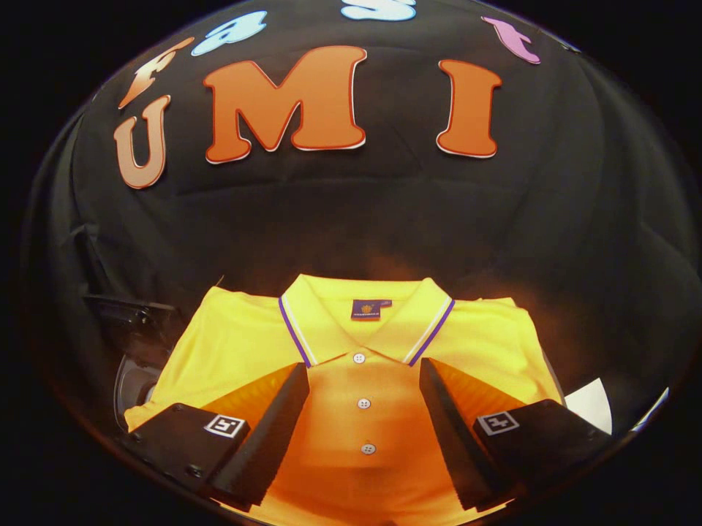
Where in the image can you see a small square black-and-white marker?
[224,425]

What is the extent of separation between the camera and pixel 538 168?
426 mm

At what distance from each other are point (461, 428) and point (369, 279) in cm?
62.2

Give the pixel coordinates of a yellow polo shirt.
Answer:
(359, 351)

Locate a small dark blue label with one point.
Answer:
(369, 309)

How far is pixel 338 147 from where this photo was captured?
447 millimetres

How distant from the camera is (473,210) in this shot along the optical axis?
526 millimetres

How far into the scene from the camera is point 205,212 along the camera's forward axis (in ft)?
1.834

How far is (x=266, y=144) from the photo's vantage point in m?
0.437

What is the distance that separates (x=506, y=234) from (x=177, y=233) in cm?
100.3

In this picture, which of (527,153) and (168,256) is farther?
(168,256)

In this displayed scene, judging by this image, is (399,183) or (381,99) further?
(399,183)

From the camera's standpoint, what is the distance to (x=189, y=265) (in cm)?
67.6

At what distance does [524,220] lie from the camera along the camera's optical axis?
52.7 centimetres

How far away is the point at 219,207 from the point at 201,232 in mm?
125

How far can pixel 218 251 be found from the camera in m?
0.640

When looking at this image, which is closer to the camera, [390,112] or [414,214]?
[390,112]

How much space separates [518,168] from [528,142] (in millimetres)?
94

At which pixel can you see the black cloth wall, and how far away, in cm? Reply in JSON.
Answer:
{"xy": [549, 220], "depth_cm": 51.4}

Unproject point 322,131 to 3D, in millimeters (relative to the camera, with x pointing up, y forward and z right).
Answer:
(324, 430, -67)

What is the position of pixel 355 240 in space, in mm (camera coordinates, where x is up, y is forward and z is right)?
(66, 606, 10)
